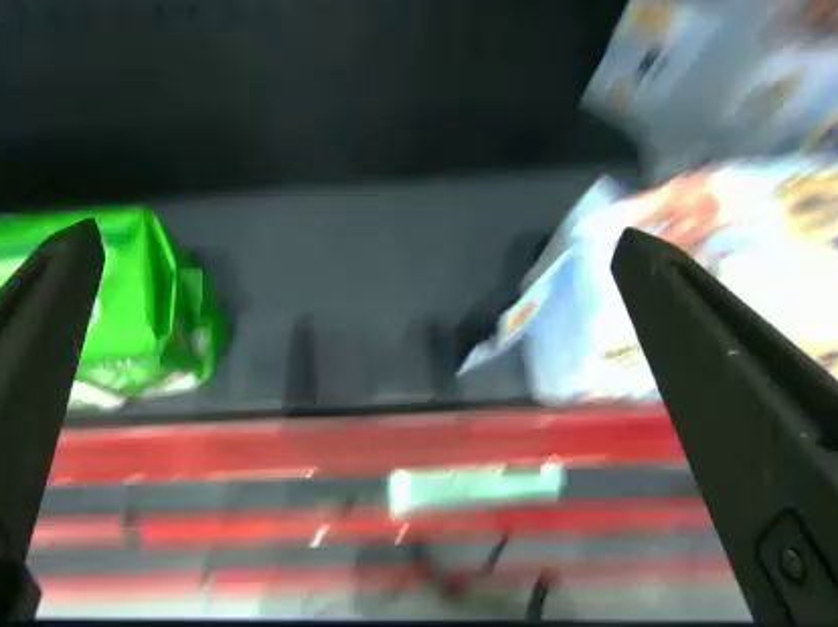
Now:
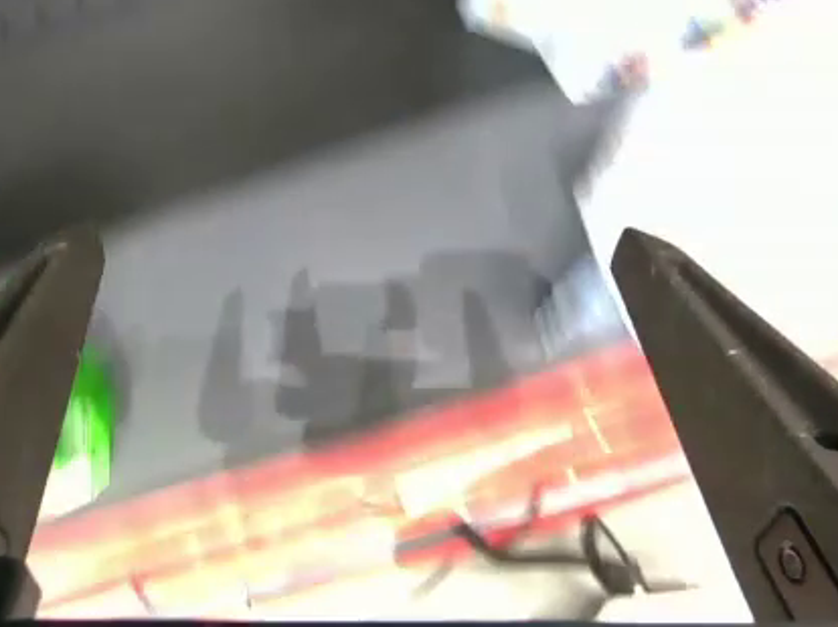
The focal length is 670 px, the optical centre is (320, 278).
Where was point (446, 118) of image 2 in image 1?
[552, 176]
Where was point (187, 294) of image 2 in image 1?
[301, 261]
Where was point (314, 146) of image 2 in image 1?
[435, 169]
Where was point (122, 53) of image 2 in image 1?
[286, 48]
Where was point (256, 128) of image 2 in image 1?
[388, 141]
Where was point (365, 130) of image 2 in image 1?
[481, 167]
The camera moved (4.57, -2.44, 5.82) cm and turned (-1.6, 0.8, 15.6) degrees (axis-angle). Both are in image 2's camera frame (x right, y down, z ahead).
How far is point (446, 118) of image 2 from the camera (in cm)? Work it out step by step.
Same point in image 1: (552, 176)
Lens distortion: small
Without the rotation = (552, 176) rotated by (1.6, -0.8, -15.6) degrees = (505, 100)
Disparity in x = 505 − 446 = 59 px
Pixels from centre = 505 − 320 = 185 px
Depth = (focal length × move right − pixels from centre × move ahead) ÷ disparity = (670 × 4.57 − 185 × 5.82) ÷ 59 = (3061.9 − 1076.7) ÷ 59 = 1985.2 ÷ 59 = 33.6 cm
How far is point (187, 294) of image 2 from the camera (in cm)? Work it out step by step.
Same point in image 1: (301, 261)
Lens distortion: small
Without the rotation = (301, 261) rotated by (1.6, -0.8, -15.6) degrees = (285, 249)
Disparity in x = 285 − 187 = 98 px
Pixels from centre = 285 − 320 = -35 px
Depth = (focal length × move right − pixels from centre × move ahead) ÷ disparity = (670 × 4.57 − (-35) × 5.82) ÷ 98 = (3061.9 − (-203.7)) ÷ 98 = 3265.6 ÷ 98 = 33.3 cm
